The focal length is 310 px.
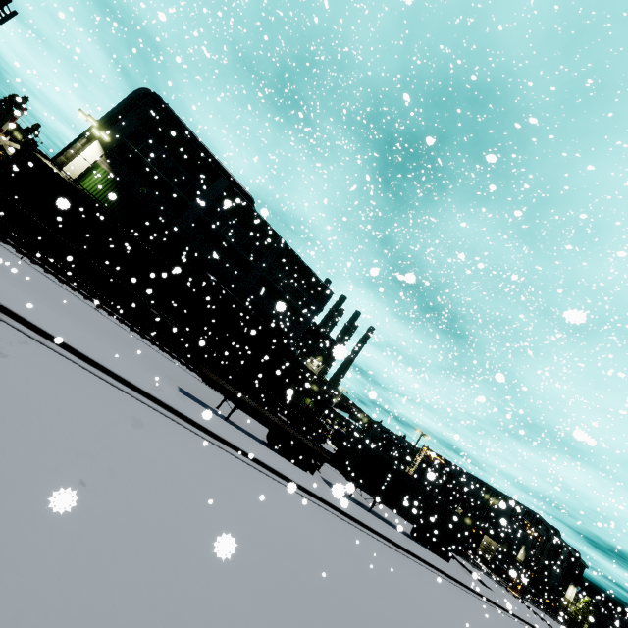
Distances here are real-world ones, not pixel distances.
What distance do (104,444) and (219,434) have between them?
6.02 metres

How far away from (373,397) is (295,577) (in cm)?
483

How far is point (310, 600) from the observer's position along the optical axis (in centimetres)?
683

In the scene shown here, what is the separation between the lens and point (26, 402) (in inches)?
240

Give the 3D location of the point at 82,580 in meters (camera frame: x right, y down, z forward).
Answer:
(-2.75, 3.17, 3.74)

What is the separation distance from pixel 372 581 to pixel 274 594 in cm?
618

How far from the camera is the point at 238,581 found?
571 cm

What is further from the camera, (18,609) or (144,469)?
(144,469)

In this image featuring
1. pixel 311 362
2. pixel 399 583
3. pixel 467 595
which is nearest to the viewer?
pixel 399 583

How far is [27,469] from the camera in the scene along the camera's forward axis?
467 centimetres

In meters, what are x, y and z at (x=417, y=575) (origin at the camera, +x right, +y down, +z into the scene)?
(5.14, 12.97, 15.58)

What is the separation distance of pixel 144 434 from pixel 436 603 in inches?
559

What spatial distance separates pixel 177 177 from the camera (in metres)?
28.2

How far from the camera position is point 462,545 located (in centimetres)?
2727

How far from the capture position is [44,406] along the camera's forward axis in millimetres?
6406

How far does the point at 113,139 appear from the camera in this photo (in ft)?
83.5

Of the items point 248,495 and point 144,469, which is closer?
point 144,469

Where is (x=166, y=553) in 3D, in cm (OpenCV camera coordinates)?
(-239, 389, 509)

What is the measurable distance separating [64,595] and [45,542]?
0.74 metres

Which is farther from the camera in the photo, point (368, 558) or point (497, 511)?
point (497, 511)

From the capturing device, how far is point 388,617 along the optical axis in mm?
8781

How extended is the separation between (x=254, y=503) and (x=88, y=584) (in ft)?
20.5

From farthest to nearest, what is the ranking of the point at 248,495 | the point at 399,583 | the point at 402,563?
the point at 402,563 > the point at 399,583 > the point at 248,495
